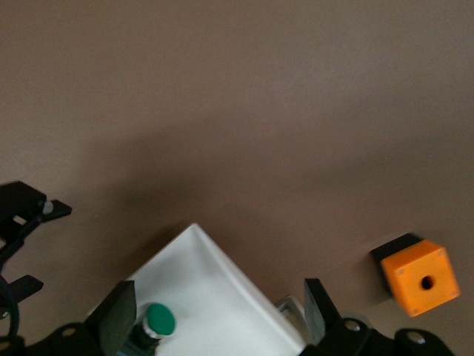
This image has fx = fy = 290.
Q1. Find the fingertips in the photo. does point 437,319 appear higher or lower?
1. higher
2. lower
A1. 2

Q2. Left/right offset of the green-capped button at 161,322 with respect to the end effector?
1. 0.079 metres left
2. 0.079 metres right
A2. 1

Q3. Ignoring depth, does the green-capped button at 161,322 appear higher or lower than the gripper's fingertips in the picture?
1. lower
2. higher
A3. 1

